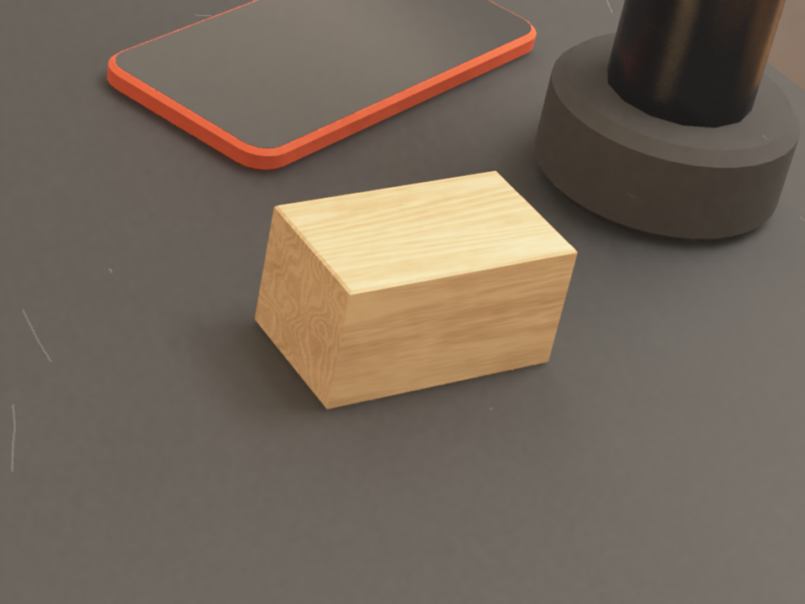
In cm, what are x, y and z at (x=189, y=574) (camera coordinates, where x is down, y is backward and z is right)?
(6.7, -54.7, -5.2)

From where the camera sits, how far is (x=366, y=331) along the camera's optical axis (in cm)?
60.0

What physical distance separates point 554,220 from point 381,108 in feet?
0.238

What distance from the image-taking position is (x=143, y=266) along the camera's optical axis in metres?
0.652

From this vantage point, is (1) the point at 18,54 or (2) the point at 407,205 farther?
(1) the point at 18,54

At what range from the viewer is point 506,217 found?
63.3 cm

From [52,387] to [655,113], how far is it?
0.733 feet

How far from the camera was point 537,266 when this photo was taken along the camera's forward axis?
24.43 inches

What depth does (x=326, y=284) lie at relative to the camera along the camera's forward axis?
23.57 inches

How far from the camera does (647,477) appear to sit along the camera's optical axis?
0.612 metres

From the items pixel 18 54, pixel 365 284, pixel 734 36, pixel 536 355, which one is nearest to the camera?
pixel 365 284

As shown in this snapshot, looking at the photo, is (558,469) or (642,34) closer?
(558,469)

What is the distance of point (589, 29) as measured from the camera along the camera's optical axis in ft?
2.728

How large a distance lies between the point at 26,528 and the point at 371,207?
14.0 centimetres

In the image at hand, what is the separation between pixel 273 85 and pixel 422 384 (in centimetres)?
15.5

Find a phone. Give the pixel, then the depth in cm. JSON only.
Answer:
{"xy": [312, 69], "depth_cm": 75.1}

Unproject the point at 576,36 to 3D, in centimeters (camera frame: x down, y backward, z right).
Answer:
(-9.9, -82.5, 6.5)

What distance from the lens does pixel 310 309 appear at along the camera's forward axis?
0.609 metres
